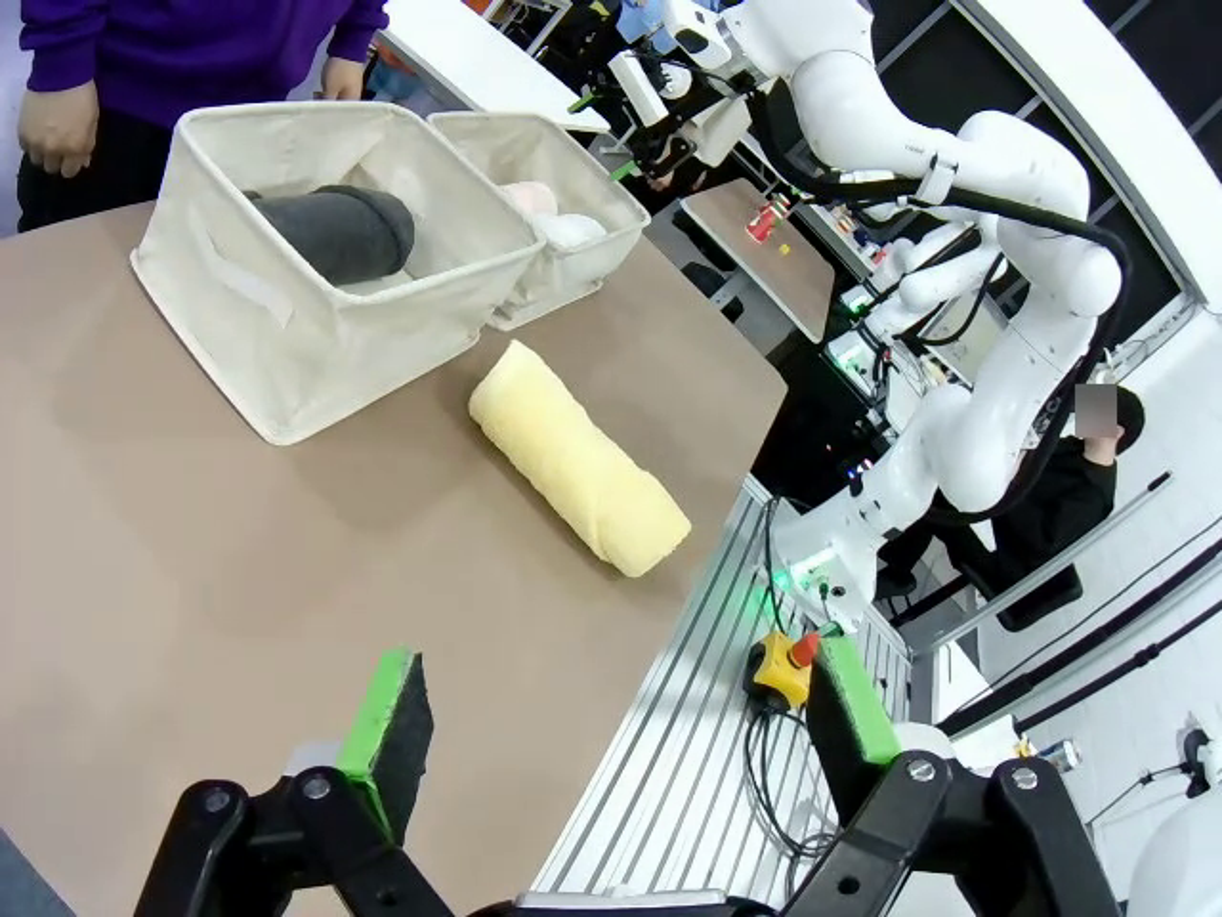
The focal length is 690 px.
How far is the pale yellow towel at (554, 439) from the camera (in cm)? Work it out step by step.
Physical size ≈ 20.6 cm
Opposite edges: (492, 371), (663, 557)
Size in the image = √((663 − 492)² + (557 − 371)²) = 253 px
Distance from the camera = focal length × physical size / size in the image = 690 × 20.6 / 253 = 56.2 cm
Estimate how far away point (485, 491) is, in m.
0.555
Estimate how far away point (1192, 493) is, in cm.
226.5
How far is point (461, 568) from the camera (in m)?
0.491
